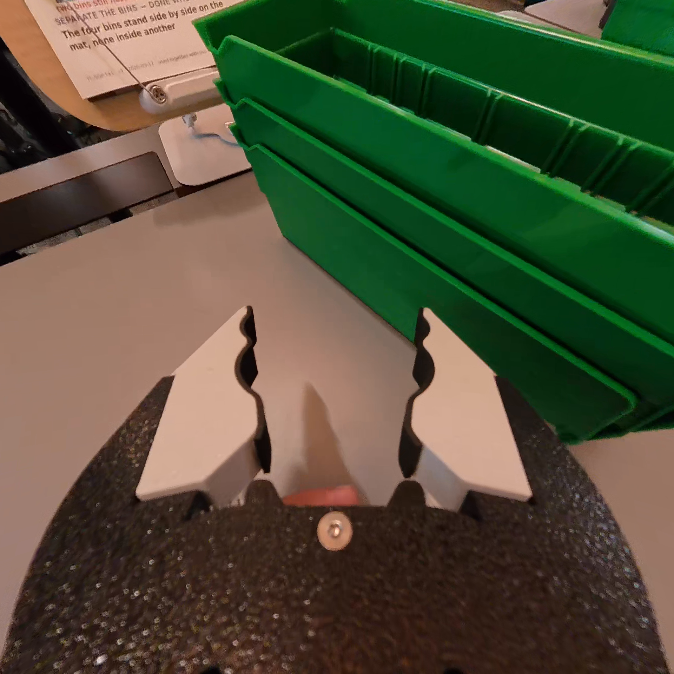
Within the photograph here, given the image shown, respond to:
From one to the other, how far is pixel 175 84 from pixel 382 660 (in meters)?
0.333

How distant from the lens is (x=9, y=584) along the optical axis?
0.562ft

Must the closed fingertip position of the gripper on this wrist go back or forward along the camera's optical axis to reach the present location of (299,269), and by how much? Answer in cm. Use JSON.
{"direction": "forward", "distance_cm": 12.1}

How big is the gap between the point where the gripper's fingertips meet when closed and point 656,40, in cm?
68.1

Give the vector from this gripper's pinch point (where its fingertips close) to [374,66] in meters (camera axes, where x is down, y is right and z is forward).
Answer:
(-0.172, 0.026, 0.042)

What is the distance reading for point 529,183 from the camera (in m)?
0.087

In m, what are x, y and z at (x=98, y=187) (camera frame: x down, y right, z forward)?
(-0.182, -0.292, 0.345)

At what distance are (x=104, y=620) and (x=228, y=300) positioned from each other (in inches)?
9.53

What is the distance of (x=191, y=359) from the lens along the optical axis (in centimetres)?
9.6

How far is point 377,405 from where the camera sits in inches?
8.27

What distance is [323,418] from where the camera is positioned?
208 millimetres

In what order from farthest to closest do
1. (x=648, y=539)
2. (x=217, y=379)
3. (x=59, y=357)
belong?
(x=59, y=357)
(x=648, y=539)
(x=217, y=379)

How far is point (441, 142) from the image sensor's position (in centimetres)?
10.0

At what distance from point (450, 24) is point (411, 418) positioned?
21.1 centimetres

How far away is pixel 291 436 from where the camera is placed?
0.203 meters

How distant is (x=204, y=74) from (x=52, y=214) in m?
0.253

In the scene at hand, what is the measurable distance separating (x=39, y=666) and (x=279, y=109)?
0.206m

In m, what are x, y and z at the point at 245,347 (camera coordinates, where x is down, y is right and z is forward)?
(0.004, -0.033, 0.102)

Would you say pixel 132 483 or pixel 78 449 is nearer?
pixel 132 483

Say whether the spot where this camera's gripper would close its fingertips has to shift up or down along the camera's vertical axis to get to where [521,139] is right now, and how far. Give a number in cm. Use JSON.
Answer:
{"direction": "up", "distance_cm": 9.8}

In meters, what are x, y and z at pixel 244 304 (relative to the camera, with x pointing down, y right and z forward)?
(-0.030, -0.085, 0.258)

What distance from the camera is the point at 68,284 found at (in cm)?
27.8

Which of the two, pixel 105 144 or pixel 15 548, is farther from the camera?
pixel 105 144

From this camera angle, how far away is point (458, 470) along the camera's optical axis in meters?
0.064

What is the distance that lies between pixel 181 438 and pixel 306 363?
6.27 inches

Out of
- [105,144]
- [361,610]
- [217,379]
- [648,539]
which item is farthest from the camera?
[105,144]

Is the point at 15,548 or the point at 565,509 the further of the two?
the point at 15,548
